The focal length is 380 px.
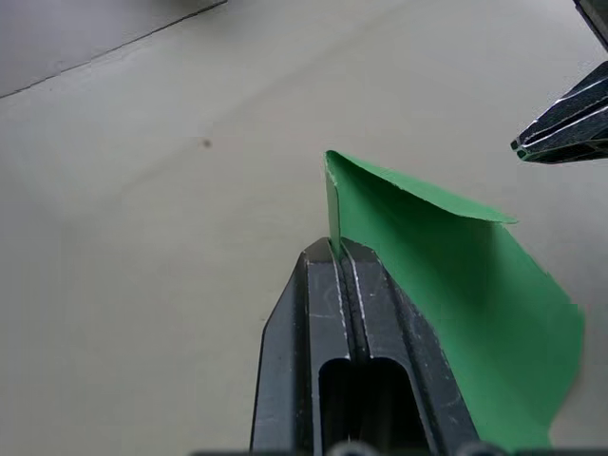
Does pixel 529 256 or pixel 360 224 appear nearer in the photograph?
pixel 360 224

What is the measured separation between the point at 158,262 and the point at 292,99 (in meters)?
0.107

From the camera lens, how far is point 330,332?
62mm

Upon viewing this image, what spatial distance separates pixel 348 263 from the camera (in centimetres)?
7.5

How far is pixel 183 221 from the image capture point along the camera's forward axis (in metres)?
0.144

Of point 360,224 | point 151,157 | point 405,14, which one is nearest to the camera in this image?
point 360,224

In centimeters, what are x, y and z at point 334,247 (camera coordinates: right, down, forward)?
(0.7, 0.5, 8.5)

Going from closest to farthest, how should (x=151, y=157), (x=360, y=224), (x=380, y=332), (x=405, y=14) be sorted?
1. (x=380, y=332)
2. (x=360, y=224)
3. (x=151, y=157)
4. (x=405, y=14)

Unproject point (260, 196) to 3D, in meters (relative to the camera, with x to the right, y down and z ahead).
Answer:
(-0.018, -0.013, 0.159)

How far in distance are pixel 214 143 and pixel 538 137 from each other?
0.128m

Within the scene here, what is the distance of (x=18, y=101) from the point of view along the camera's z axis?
0.477 feet

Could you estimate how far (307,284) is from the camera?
7.0 cm

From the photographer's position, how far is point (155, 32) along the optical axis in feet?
0.600

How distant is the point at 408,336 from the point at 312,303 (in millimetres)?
17

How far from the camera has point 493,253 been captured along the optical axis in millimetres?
159

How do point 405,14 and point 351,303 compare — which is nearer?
point 351,303

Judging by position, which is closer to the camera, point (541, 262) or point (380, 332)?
point (380, 332)

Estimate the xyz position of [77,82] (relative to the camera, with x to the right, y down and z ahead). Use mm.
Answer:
(-97, -62, 158)

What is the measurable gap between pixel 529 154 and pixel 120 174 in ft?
0.501

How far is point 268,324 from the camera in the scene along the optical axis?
0.068 metres

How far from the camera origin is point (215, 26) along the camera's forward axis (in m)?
0.196

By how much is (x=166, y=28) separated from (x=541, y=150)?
0.585 ft

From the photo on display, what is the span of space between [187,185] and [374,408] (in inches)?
4.65
